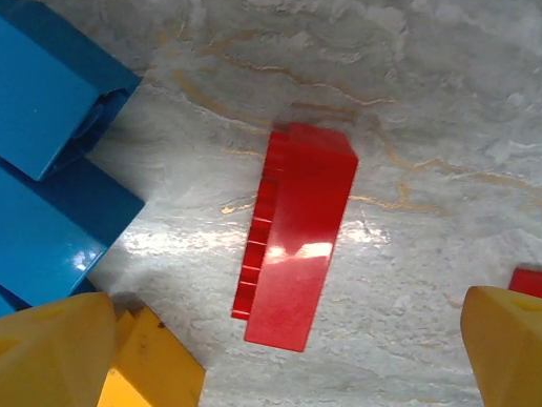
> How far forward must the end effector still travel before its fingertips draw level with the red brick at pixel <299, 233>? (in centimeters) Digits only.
2.4
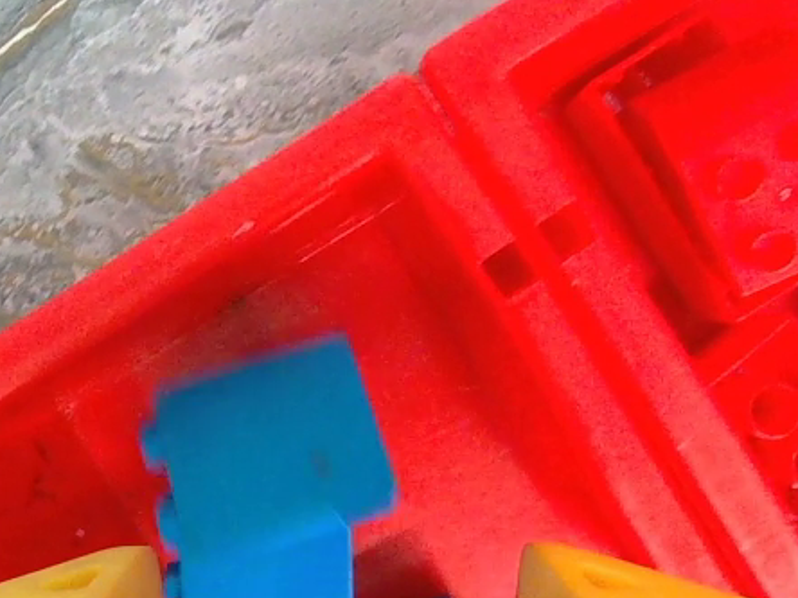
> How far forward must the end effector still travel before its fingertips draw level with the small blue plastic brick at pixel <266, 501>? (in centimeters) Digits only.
4.9
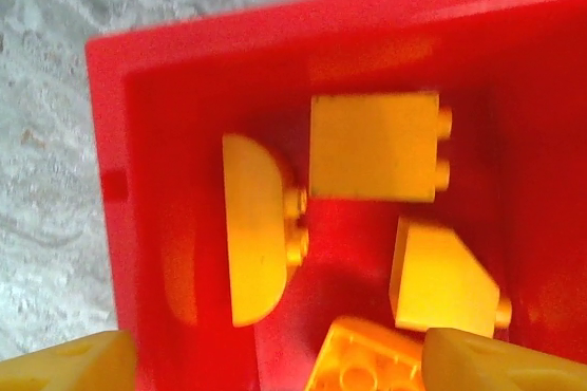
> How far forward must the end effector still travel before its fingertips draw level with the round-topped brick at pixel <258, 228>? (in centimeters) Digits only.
5.0
